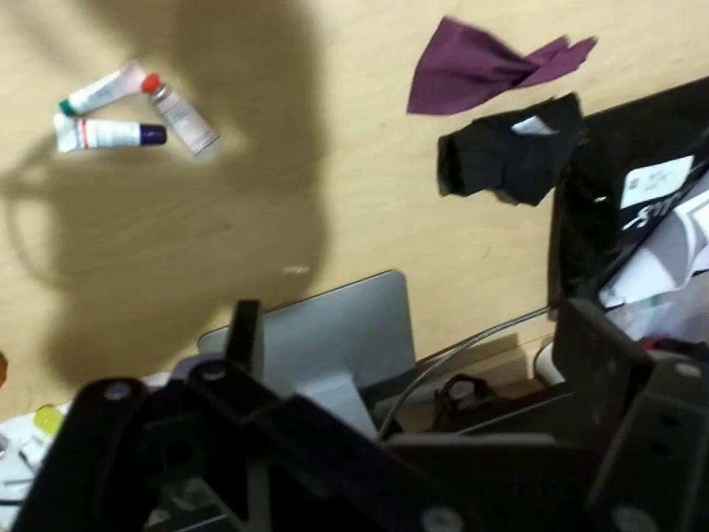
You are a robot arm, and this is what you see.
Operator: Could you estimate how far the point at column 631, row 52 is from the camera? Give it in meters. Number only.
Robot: 0.588
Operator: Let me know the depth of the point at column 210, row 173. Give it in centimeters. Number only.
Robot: 48.1
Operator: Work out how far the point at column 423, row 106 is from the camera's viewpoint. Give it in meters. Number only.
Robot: 0.526
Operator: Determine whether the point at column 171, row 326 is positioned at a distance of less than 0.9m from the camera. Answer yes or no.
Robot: Yes.
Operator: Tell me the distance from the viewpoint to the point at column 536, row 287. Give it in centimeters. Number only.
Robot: 72.4
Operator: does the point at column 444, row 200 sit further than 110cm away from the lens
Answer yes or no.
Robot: No.
